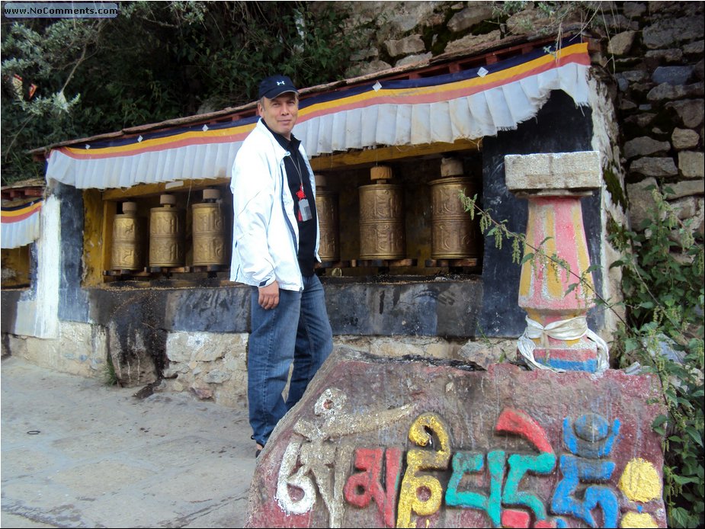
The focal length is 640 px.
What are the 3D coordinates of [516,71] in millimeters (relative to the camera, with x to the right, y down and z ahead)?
(802, -946, 3125)

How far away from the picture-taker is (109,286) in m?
5.45

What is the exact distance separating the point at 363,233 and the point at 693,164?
1963mm

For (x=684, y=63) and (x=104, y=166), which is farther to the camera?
(x=104, y=166)

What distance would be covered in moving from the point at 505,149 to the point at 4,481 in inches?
117

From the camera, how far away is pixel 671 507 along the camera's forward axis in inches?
84.0

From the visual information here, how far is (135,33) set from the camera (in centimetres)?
562

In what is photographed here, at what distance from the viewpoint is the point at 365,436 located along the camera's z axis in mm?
2195

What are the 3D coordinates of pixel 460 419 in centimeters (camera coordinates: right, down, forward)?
(36, 52, 213)

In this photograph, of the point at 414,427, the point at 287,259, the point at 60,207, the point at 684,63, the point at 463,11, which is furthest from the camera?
the point at 60,207

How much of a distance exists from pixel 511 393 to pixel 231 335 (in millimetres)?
2641

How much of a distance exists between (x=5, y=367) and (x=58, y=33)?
10.0ft

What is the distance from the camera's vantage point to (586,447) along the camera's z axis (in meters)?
1.99

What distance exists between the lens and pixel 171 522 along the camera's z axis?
2.33 meters

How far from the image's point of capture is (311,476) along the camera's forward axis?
2150mm

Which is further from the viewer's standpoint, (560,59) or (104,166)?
(104,166)

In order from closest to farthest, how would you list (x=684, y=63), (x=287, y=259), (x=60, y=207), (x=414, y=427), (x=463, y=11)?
(x=414, y=427) → (x=287, y=259) → (x=684, y=63) → (x=463, y=11) → (x=60, y=207)

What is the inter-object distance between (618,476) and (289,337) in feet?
4.38

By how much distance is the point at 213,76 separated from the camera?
555 cm

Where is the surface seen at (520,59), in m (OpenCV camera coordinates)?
(0.82, -1.01, 3.13)

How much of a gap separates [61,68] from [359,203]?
316 cm

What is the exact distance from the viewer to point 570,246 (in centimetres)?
230

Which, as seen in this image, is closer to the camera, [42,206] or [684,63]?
[684,63]
